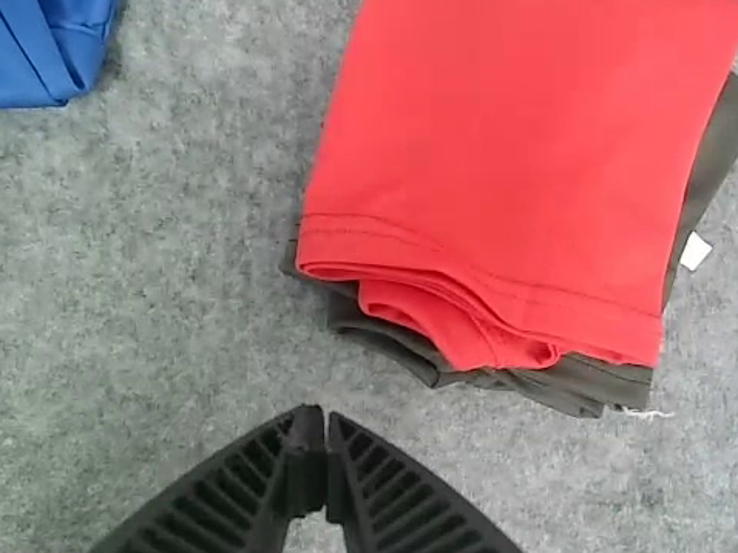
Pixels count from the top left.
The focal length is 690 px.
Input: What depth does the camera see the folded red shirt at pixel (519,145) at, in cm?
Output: 26.0 cm
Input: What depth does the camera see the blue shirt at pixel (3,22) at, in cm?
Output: 23.5 cm
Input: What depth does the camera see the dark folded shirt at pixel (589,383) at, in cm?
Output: 28.2 cm
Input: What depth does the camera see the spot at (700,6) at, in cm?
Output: 27.3 cm
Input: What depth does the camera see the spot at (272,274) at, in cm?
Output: 27.7 cm
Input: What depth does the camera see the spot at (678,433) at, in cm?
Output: 33.6 cm
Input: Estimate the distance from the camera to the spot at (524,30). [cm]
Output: 26.8 cm
